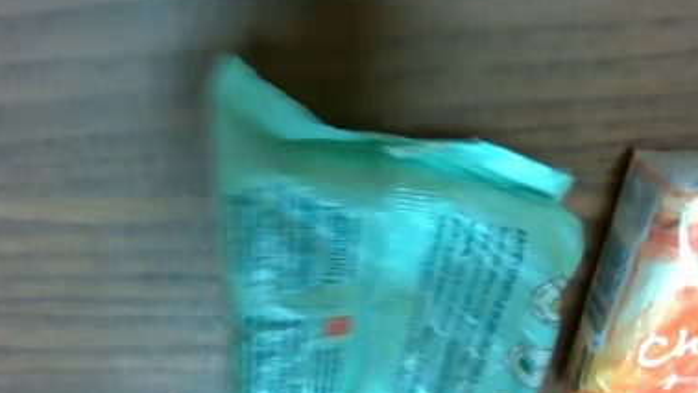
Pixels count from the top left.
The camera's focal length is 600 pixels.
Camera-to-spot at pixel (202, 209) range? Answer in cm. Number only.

14.0

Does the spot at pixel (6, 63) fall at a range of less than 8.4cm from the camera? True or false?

false

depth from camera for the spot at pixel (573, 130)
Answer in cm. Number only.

13.8

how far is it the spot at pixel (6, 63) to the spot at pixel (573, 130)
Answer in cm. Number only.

12.3

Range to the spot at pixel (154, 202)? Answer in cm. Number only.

13.8

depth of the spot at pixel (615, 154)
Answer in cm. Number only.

14.1

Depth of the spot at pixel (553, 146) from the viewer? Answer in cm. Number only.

14.0

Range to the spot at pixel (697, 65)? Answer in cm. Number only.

13.4

